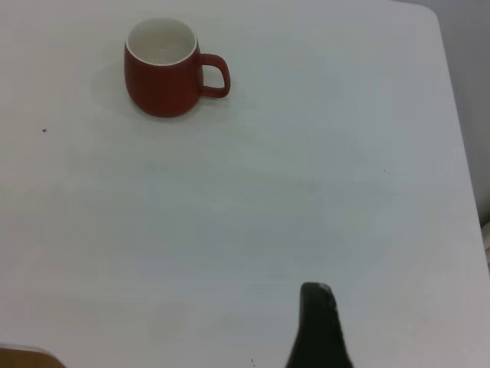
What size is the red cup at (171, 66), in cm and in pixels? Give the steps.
Actual size ≈ 11.3 cm
Endpoints: (152, 19), (190, 109)
Apparent size = sqrt((190 - 152)^2 + (109 - 19)^2) = 98 px
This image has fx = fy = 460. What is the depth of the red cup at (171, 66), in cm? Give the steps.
Distance from the camera = focal length * actual size / apparent size = 460 * 11.3 / 98 = 53.0 cm
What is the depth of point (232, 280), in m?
0.487
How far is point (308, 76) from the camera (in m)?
0.637
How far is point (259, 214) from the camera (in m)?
0.528
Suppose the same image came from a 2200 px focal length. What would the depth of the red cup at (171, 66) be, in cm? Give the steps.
Distance from the camera = focal length * actual size / apparent size = 2200 * 11.3 / 98 = 253.7 cm
